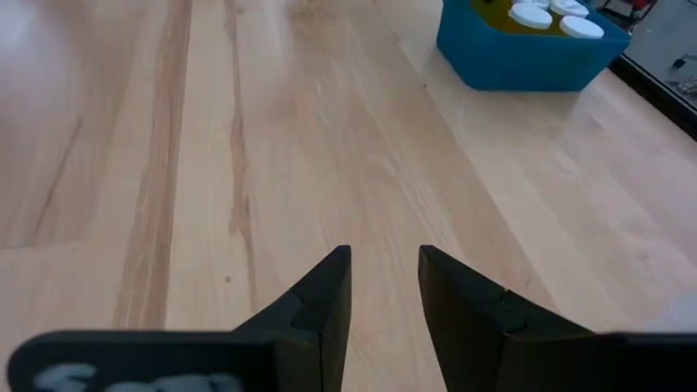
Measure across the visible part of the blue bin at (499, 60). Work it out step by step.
Actual size ≈ 19.3 cm
Edge pixels: (438, 41), (616, 57)
Size in the image = sqrt((616 - 438)^2 + (57 - 41)^2) = 179 px
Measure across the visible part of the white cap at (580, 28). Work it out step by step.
Actual size ≈ 4.6 cm
Edge pixels: (560, 23), (603, 34)
Size in the image = sqrt((603 - 560)^2 + (34 - 23)^2) = 44 px
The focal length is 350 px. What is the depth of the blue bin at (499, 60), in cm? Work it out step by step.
Depth = focal length * actual size / size in the image = 350 * 19.3 / 179 = 37.7 cm
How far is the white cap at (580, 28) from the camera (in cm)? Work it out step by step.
Depth = focal length * actual size / size in the image = 350 * 4.6 / 44 = 36.6 cm
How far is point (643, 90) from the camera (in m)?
0.442
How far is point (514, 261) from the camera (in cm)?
24.4
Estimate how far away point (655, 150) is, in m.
0.367
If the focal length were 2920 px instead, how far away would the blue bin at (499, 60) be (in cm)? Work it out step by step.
Depth = focal length * actual size / size in the image = 2920 * 19.3 / 179 = 314.8 cm
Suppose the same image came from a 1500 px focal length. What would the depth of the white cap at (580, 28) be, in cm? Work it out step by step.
Depth = focal length * actual size / size in the image = 1500 * 4.6 / 44 = 156.8 cm
